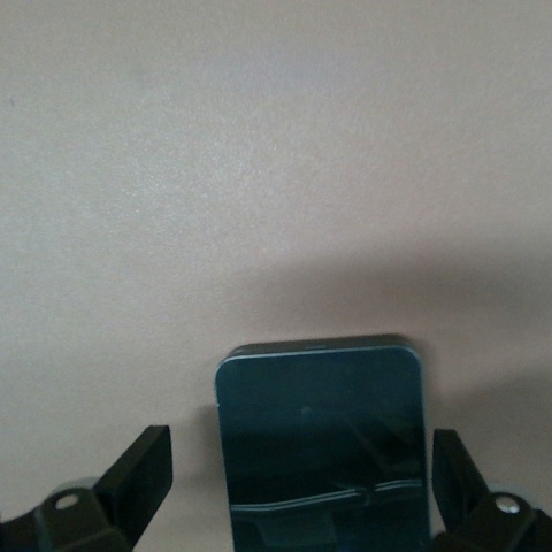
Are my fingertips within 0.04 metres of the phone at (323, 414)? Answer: Yes
